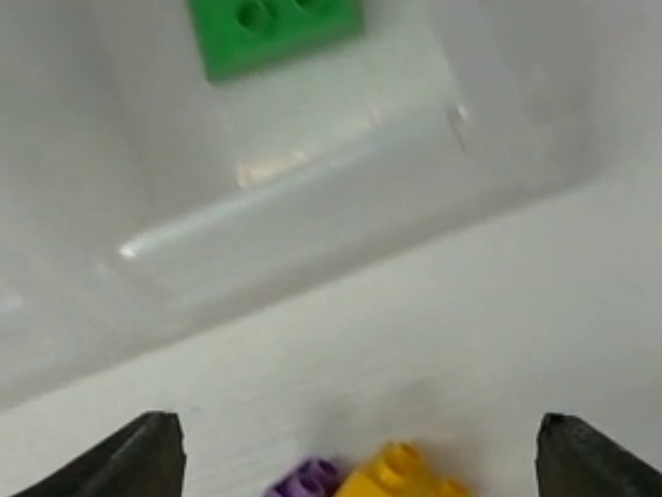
> Is the spot at (x=602, y=87) nearer than 10 cm to the camera or not? Return a boolean.
false
> Please determine whether the green bin near (x=411, y=171) is closer to the camera than the spot at (x=159, y=68). Return a boolean.
true
> What depth would a depth sensor at the camera report for the spot at (x=343, y=269)?
26.3 cm
> How much distance separates the camera from the spot at (x=502, y=435)?
25.2 cm
